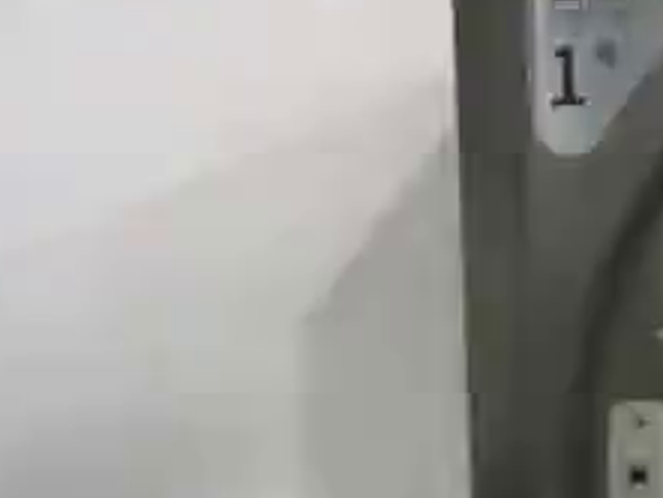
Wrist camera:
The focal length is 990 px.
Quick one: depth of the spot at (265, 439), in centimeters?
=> 20.9 cm
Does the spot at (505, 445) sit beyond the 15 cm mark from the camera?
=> no
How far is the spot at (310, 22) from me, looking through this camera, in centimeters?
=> 21.2 cm
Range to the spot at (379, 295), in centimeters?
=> 20.4 cm
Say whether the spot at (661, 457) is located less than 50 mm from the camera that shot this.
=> no
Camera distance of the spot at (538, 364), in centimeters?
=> 7.9 cm
